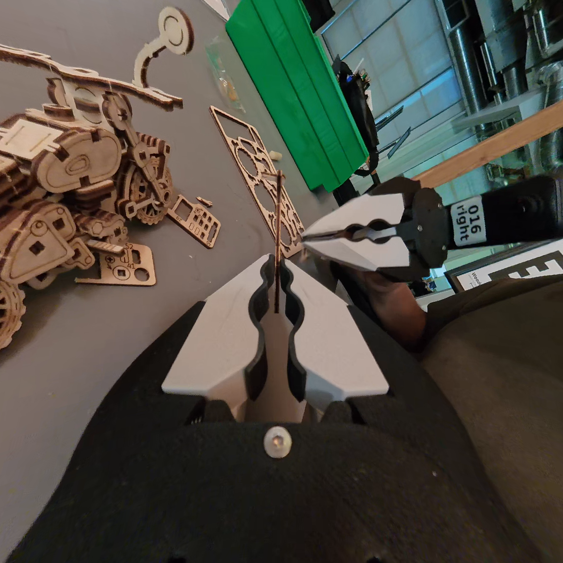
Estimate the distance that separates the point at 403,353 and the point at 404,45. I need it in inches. 285.0 in
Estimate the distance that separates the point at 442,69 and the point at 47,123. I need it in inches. 284.3 in
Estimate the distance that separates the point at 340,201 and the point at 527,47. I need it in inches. 133.6 in
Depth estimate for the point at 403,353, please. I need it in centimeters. 7.5 cm
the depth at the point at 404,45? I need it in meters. 4.843 m
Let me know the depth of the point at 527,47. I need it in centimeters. 290.0 cm
